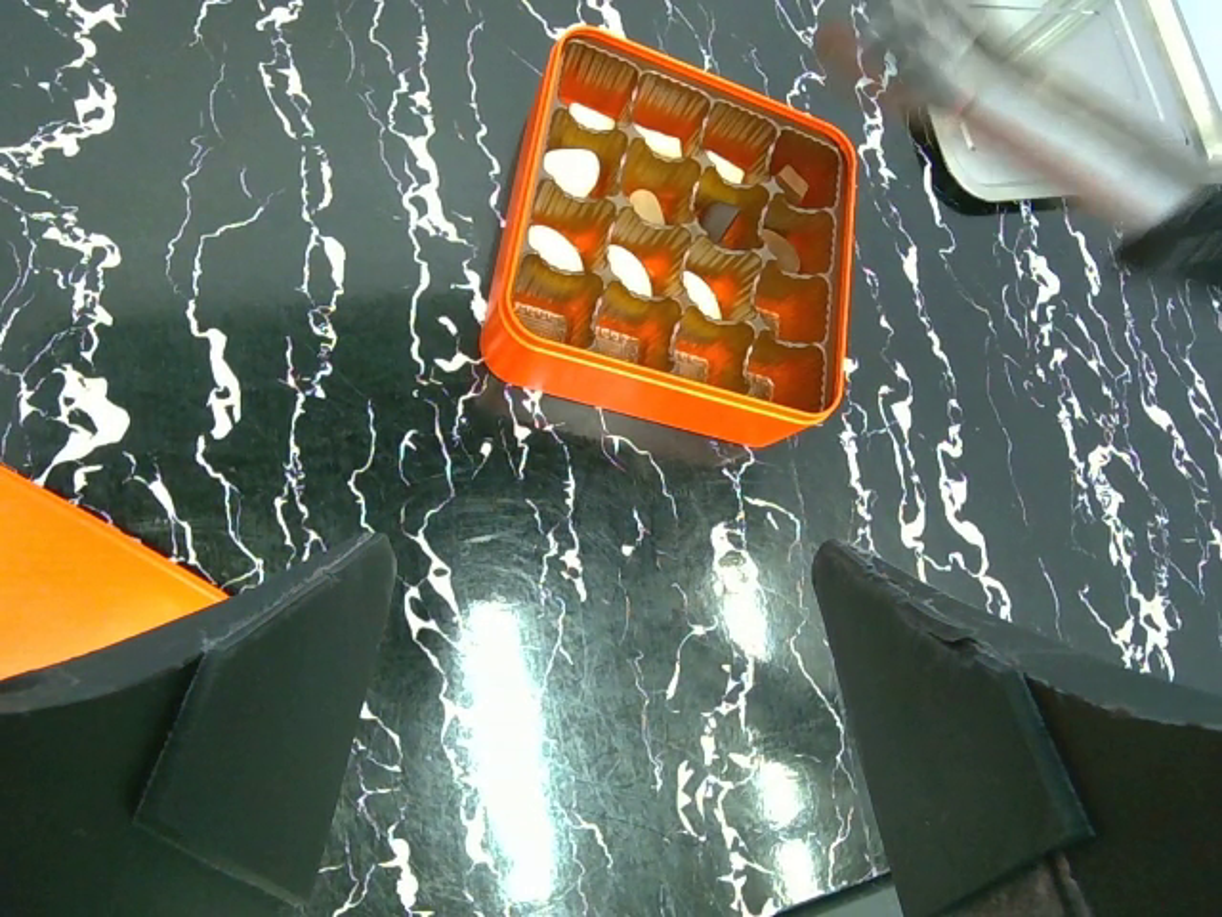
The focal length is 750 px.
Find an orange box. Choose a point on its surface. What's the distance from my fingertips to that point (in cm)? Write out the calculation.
Where the fingertips would meet: at (604, 562), depth ≈ 14.9 cm
Orange box: at (697, 195), depth ≈ 42.6 cm
Ahead = object depth - fingertip depth = 42.6 - 14.9 = 27.7 cm
Right of the fingertips ≈ 5.0 cm
Down from the fingertips ≈ -17.4 cm
Total distance = sqrt(ahead^2 + right^2 + down^2) = sqrt(27.7^2 + 5.0^2 + (-17.4)^2) = 33.1 cm
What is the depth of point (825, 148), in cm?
43.1
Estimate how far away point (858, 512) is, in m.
0.45
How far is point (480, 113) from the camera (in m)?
0.42
